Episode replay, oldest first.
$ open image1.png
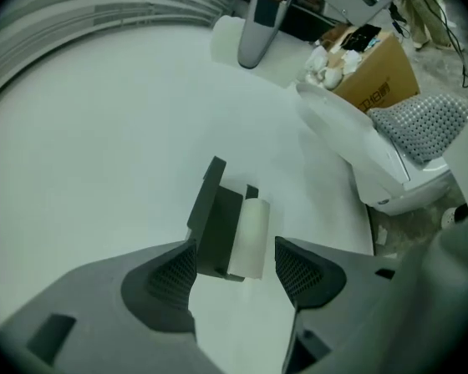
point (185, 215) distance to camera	21.6 cm
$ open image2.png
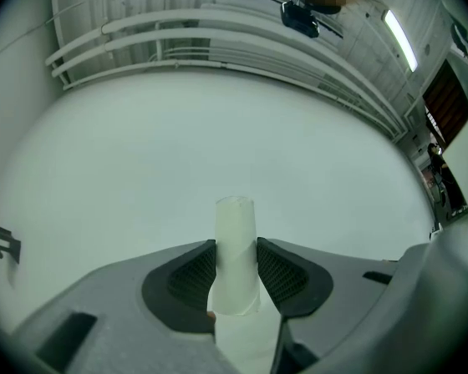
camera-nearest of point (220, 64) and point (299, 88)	Point (220, 64)
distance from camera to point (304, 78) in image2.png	96.6 cm
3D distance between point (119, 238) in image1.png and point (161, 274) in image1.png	19.3 cm
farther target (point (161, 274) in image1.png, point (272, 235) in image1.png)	Point (272, 235) in image1.png
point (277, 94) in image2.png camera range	87.4 cm
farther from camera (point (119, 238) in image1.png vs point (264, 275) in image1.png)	Point (264, 275) in image1.png
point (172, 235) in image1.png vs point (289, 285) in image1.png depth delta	12.4 cm
